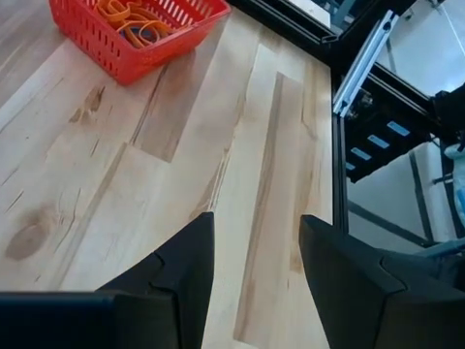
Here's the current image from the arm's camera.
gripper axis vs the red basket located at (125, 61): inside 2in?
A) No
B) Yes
A)
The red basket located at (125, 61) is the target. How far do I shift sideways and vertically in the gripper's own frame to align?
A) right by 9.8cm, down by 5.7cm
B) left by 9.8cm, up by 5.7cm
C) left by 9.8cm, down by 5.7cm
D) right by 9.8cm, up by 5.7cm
B)
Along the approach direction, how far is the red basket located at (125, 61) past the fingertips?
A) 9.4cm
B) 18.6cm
B)
